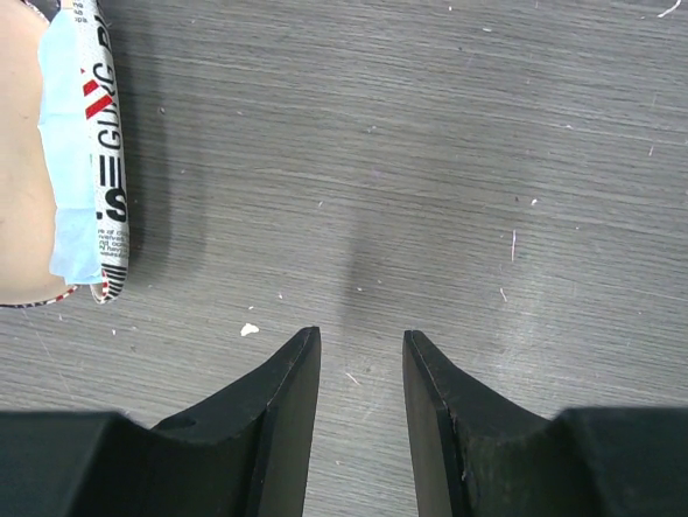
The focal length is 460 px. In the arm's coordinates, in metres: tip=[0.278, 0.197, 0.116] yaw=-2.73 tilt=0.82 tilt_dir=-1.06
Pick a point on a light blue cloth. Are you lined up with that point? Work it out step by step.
Light blue cloth: at (76, 259)
Spot straight below the gripper: (383, 306)
Error right in the image ~ -0.157 m
Error up in the image ~ 0.026 m
Image right, in the arm's axes = (cos(yaw), sin(yaw)) = (cos(-2.73), sin(-2.73)) = (-0.916, -0.400)
Image up, in the arm's axes = (-sin(yaw), cos(yaw)) = (0.400, -0.916)
Move = error right * image right + error up * image up = -0.157 * (-0.916, -0.400) + 0.026 * (0.400, -0.916) = (0.154, 0.039) m
Goal = tip + move = (0.278, 0.197) + (0.154, 0.039) = (0.432, 0.236) m
Distance to move = sqrt(0.154**2 + 0.039**2) = 0.159 m
Lined up (within 0.02 m)? 0.159 >= 0.02, so no
